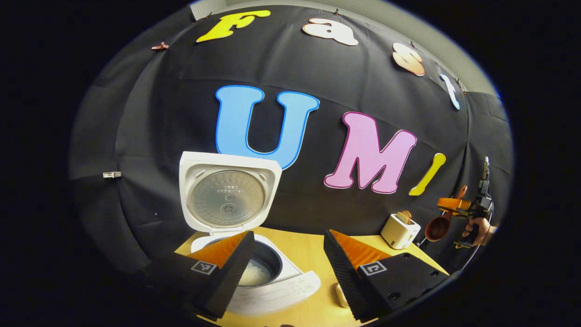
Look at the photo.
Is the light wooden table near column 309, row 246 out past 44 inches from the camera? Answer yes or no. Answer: no
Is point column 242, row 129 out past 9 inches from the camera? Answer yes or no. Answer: yes
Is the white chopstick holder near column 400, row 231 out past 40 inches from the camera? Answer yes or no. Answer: no
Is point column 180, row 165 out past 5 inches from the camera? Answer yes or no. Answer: yes
